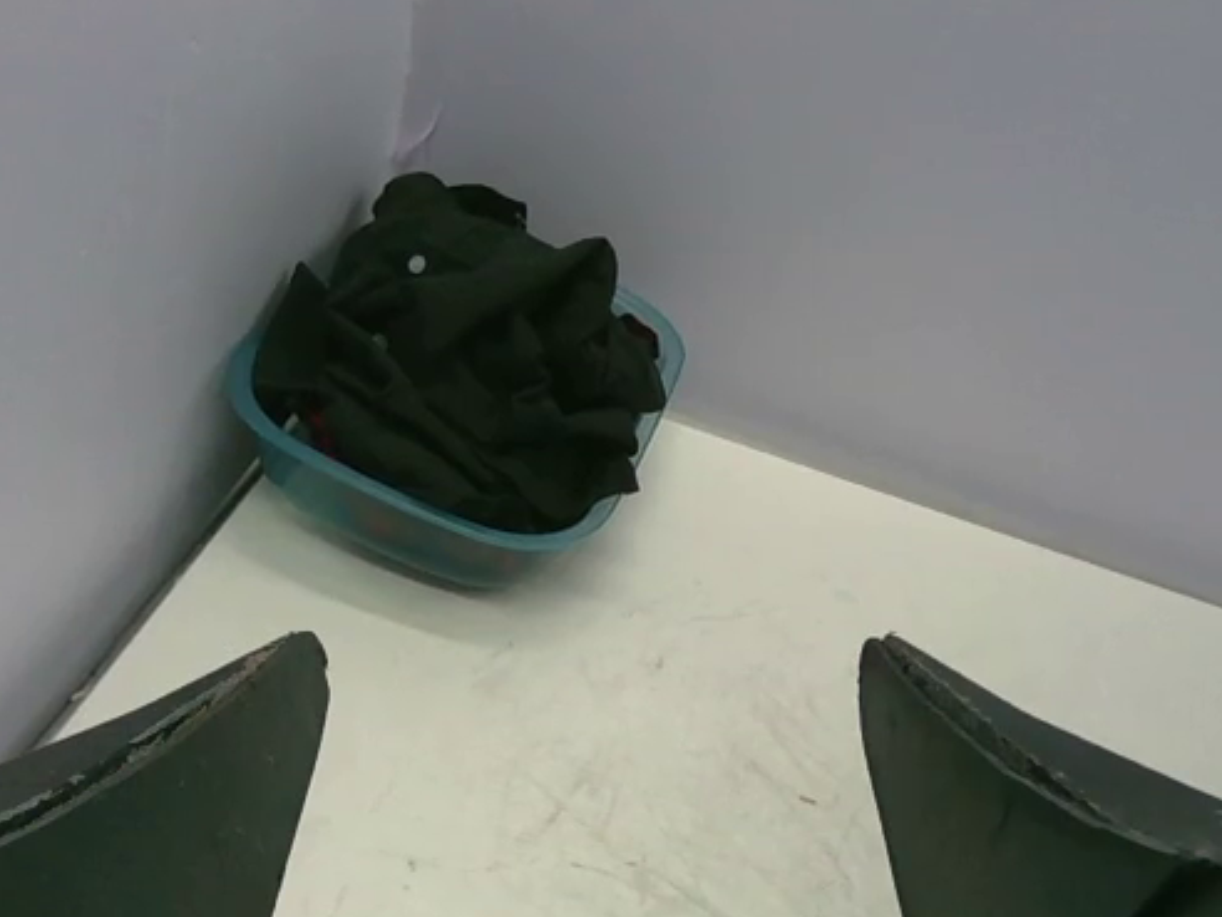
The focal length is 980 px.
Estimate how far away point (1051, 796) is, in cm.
8.4
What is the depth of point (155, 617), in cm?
54.5
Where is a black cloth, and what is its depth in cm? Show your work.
Position in the image: (465, 364)
Endpoints: (297, 273), (634, 425)
Apparent size = sqrt((634 - 297)**2 + (425 - 273)**2) = 370 px
Real size ~ 23.1 cm
Depth = focal length * real size / apparent size = 980 * 23.1 / 370 = 61.2 cm
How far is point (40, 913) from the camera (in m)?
0.078
